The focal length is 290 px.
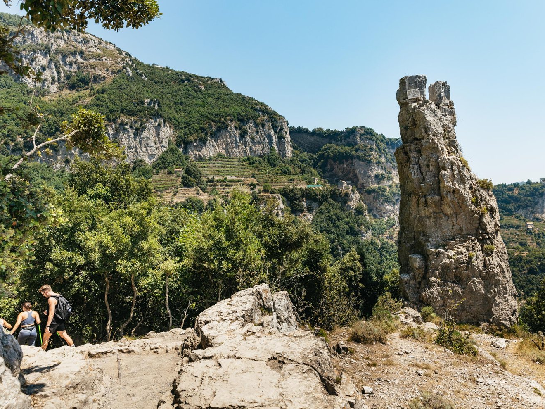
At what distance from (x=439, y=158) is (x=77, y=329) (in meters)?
24.7

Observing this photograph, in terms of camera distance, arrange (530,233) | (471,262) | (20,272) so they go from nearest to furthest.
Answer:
(20,272) < (471,262) < (530,233)

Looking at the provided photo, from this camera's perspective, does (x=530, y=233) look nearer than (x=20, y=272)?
No

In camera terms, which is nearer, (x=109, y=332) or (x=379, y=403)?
(x=379, y=403)

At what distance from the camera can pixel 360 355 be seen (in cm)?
1007

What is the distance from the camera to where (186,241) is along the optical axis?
44.9 ft

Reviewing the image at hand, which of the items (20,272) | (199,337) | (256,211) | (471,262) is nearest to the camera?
(199,337)

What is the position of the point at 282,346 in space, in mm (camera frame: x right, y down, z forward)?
(184, 2604, 5269)

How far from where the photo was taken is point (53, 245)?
12.3 metres

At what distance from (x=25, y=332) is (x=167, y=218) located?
11832mm

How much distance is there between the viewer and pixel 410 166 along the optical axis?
68.4 ft

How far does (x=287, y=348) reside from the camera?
514 cm

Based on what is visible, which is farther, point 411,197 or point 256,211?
point 411,197

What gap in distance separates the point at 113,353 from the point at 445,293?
747 inches

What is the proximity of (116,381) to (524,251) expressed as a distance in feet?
223

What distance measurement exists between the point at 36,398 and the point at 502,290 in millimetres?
23348

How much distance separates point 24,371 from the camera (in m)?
4.70

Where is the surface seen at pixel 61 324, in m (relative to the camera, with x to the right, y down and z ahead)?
(-5.10, 2.91, 6.95)

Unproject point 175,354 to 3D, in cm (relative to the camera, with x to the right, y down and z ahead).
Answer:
(-274, 423, 811)

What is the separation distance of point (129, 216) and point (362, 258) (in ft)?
71.0

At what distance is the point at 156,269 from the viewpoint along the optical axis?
13.2m

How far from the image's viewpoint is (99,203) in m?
17.9

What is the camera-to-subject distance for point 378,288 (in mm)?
24780
